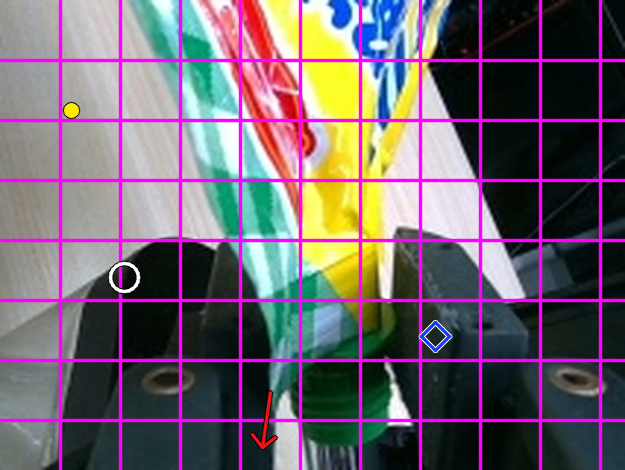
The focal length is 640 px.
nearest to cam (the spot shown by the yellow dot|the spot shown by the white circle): spot shown by the white circle
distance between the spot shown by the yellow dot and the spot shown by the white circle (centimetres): 15.6
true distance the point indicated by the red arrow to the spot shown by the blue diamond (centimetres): 2.6
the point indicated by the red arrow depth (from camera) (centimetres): 7.8
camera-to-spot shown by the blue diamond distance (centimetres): 8.1
